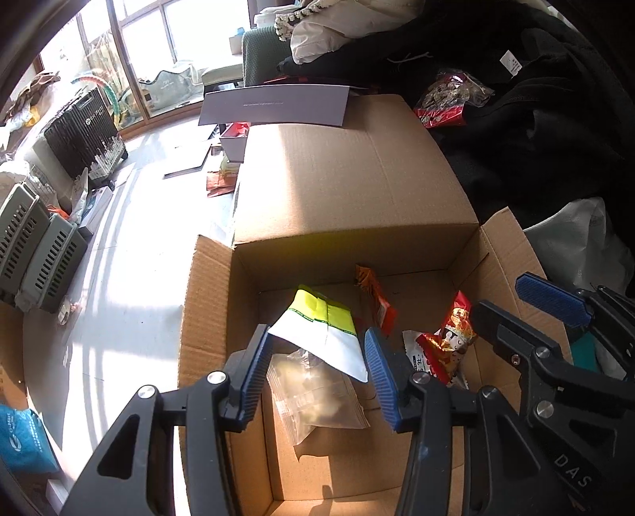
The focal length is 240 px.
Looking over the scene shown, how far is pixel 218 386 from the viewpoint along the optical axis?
68 millimetres

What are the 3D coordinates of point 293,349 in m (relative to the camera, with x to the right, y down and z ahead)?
(-0.023, 0.079, 0.227)

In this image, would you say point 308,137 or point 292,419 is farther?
point 308,137

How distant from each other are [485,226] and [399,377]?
19.3cm

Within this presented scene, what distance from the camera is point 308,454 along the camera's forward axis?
0.579ft

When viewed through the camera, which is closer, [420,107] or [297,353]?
[297,353]

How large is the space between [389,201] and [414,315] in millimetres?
120

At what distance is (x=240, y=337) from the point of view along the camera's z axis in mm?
180

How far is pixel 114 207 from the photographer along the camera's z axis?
3.059 feet

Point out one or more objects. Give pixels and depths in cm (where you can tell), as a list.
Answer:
- closed cardboard box (349, 170): 21.7 cm
- clear bag (318, 393)
- purple folder (274, 104): 25.5 cm
- thin red packet (375, 297): 23.5 cm
- open cardboard box (206, 326): 14.2 cm

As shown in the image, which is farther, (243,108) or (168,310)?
(168,310)

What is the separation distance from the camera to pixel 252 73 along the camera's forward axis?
0.532m

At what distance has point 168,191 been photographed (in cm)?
94.6

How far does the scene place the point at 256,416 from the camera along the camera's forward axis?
0.177 meters

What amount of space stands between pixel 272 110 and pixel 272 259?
0.650 feet

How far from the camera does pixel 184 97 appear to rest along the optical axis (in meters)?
1.518

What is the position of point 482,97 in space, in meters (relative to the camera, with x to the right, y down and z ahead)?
(0.204, -0.211, 0.191)

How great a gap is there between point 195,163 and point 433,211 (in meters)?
1.185
